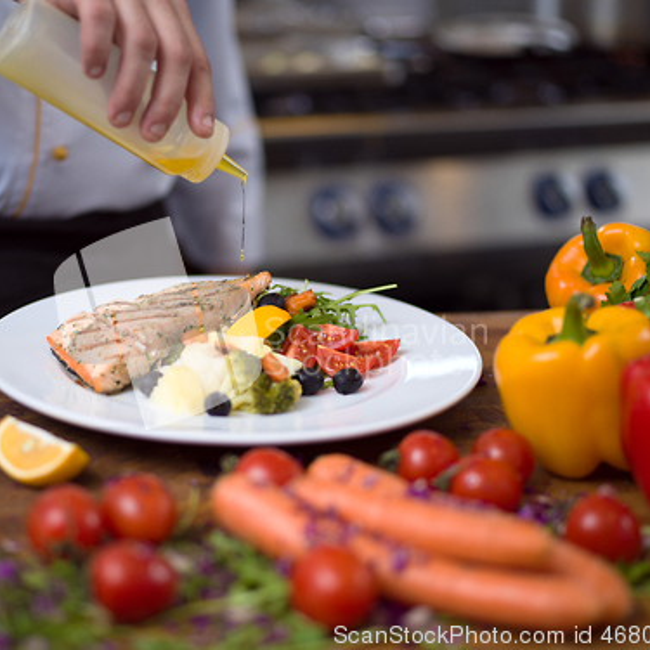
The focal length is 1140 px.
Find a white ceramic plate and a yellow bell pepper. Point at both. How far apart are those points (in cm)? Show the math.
White ceramic plate: at (312, 420), depth ≈ 60.6 cm
Yellow bell pepper: at (571, 382), depth ≈ 57.4 cm
Gap in the image plane ≈ 13.0 cm
Depth gap = 60.6 − 57.4 = 3.2 cm
Distance = √(gap in the image plane² + depth gap²) = √(13.0² + 3.2²) = 13.4 cm
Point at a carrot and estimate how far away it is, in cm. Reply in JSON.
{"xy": [408, 565], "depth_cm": 47.2}
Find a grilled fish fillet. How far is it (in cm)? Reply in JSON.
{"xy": [148, 328], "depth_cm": 71.8}
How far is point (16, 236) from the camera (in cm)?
87.6
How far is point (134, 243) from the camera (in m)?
0.879
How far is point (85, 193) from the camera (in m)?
0.883
